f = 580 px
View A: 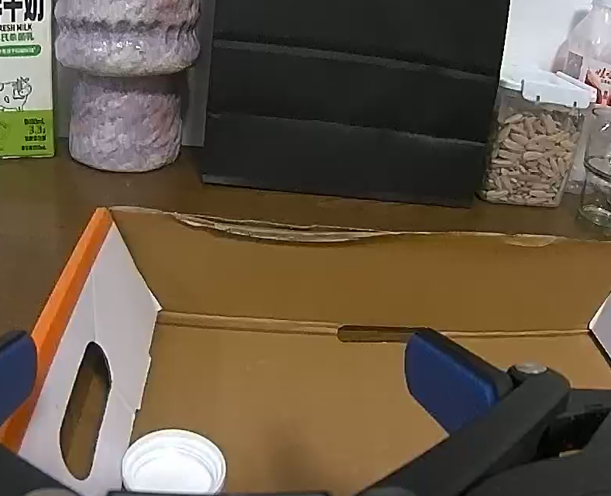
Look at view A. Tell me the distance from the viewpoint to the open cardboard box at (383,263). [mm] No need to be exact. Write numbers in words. three hundred twenty millimetres
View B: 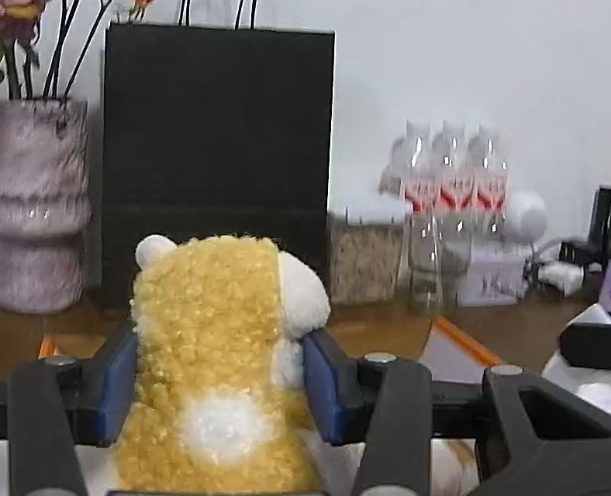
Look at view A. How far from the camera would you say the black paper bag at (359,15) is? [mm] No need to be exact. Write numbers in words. four hundred fifty-seven millimetres
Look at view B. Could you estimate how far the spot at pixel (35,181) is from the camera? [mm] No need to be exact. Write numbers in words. five hundred fifty-seven millimetres
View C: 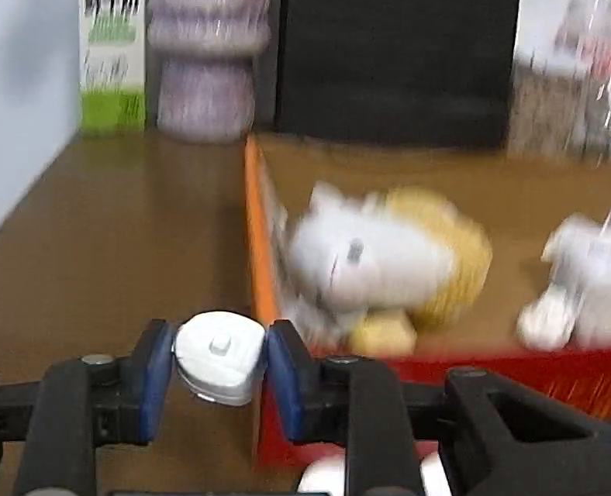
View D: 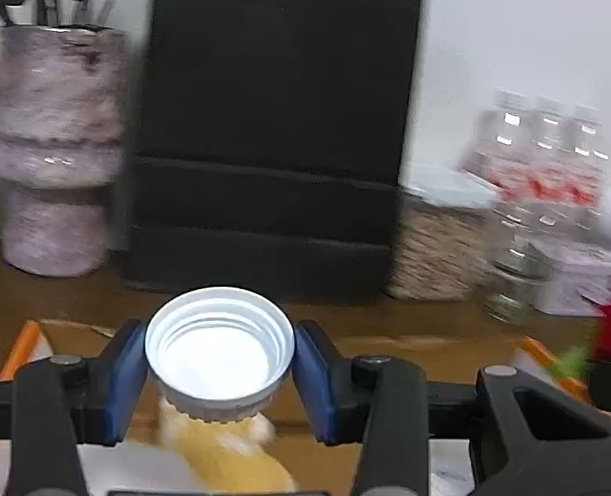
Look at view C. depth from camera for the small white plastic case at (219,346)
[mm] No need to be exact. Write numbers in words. one hundred forty-five millimetres
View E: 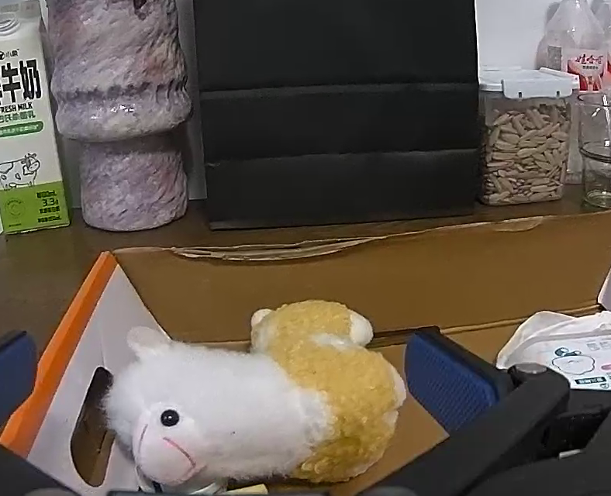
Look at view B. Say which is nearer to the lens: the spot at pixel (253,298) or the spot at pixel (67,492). the spot at pixel (67,492)
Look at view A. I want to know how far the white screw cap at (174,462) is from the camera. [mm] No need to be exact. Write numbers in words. two hundred nineteen millimetres
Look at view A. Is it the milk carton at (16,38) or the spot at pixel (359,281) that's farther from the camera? the milk carton at (16,38)
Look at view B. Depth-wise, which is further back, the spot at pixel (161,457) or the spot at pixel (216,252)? the spot at pixel (216,252)
